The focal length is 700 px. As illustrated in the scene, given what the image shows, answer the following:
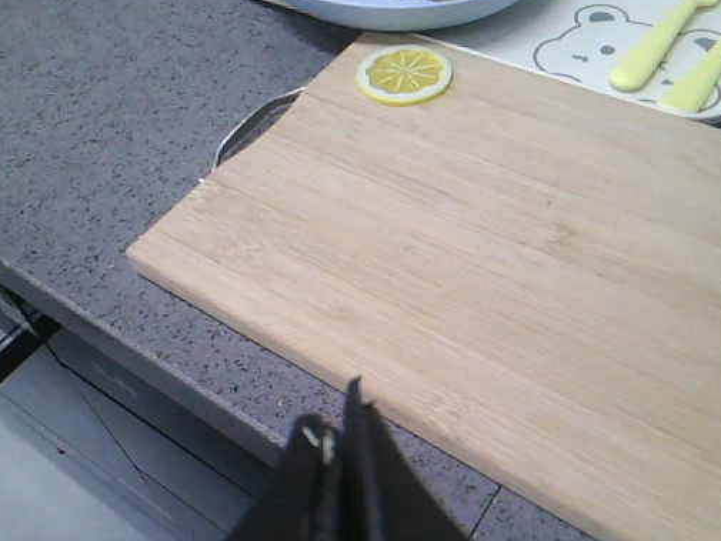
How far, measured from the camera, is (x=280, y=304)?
33.6 cm

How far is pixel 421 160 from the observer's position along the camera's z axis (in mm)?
394

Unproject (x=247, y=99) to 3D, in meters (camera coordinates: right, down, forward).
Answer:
(-0.075, -0.113, 0.462)

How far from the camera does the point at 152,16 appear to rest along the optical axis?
532 millimetres

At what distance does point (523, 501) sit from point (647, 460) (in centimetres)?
5.0

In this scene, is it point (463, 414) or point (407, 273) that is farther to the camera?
point (407, 273)

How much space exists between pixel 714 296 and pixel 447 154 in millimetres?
150

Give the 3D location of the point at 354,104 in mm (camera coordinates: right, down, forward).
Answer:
(-4, -100, 427)

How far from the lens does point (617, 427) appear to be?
0.29m

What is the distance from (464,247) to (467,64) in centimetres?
15.1

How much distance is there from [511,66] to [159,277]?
0.25 metres

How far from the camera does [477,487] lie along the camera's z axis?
0.29 m

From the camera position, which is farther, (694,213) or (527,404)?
(694,213)

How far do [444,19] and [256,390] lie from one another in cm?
27.4

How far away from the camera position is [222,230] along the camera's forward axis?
368mm

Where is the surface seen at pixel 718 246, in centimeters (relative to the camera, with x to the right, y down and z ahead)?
(16.9, -1.1, 34.4)

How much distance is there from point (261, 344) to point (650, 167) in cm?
22.3

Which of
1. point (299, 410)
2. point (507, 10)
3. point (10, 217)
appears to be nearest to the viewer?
point (299, 410)

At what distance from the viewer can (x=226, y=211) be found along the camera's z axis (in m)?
0.38

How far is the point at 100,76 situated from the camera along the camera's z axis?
487mm

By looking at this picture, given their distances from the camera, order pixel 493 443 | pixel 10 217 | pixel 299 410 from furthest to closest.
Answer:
pixel 10 217 > pixel 299 410 > pixel 493 443

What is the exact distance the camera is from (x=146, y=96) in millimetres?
470

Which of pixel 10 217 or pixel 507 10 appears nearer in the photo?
pixel 10 217
